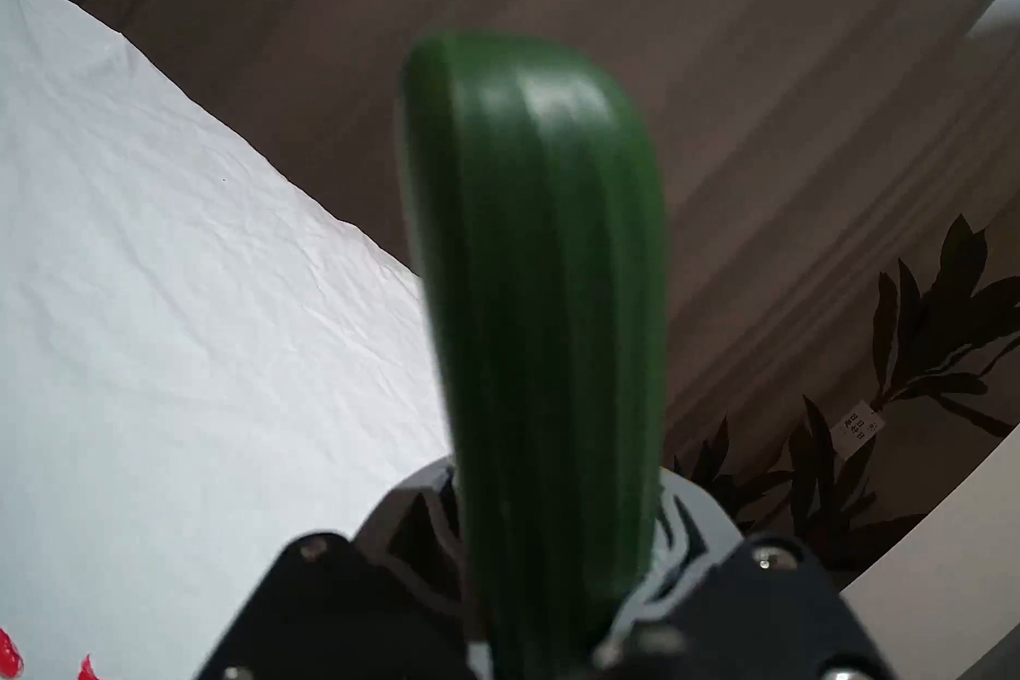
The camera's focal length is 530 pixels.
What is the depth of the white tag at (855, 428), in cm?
121.7
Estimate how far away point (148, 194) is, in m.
0.262
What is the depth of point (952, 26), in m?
1.146
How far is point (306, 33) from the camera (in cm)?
85.1
